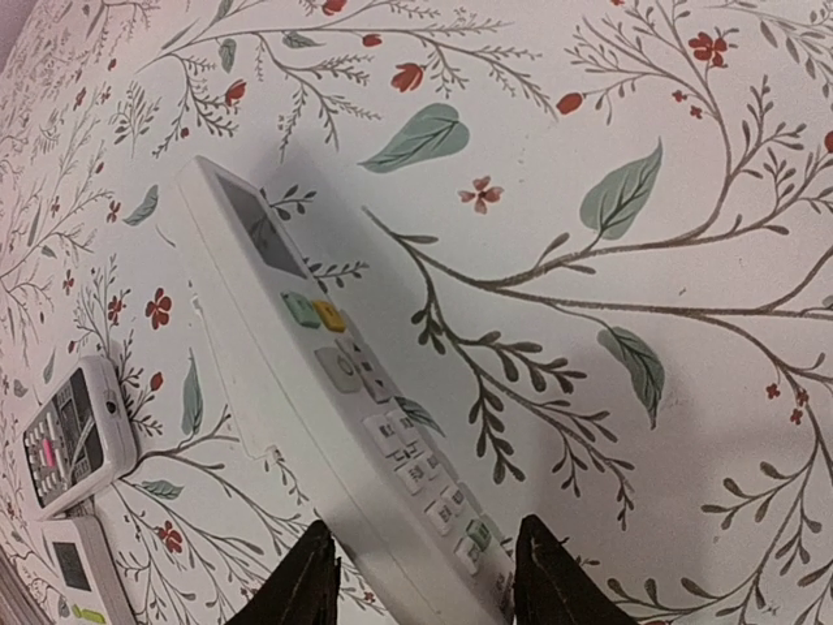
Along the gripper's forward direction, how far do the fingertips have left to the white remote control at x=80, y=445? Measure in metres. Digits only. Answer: 0.049
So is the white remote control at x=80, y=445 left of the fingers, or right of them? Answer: left
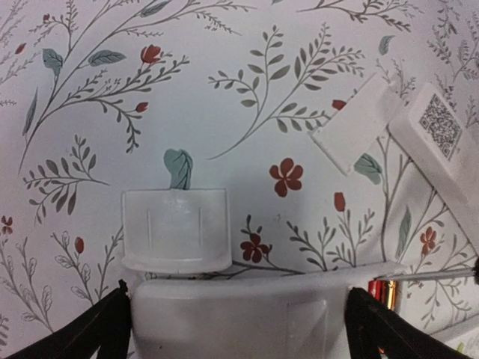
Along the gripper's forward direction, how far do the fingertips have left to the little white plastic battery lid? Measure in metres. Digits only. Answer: 0.027
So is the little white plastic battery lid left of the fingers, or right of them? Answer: left
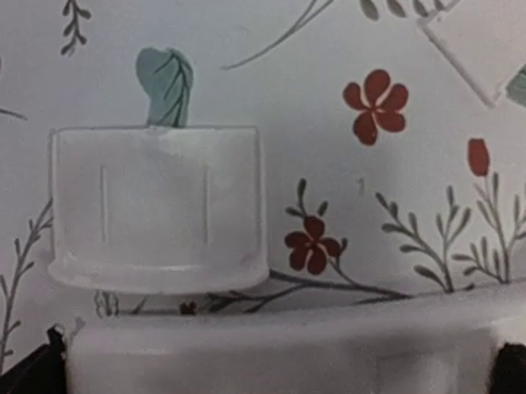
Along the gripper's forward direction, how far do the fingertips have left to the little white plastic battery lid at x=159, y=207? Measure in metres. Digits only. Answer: 0.028
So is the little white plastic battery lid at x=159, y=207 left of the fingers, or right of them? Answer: left
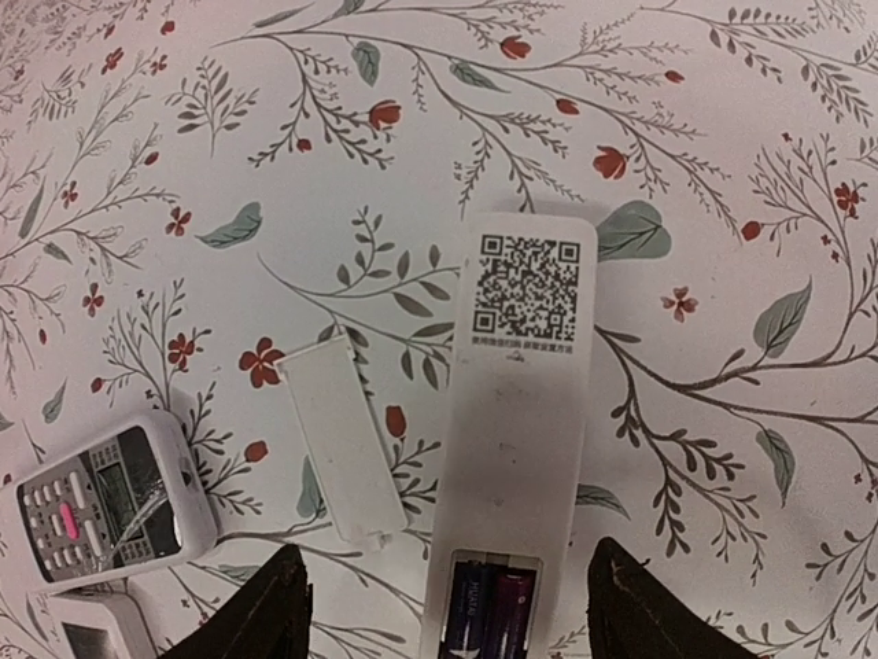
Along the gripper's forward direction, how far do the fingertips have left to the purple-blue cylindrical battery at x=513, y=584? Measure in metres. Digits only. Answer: 0.007
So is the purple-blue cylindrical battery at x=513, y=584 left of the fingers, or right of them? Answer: right
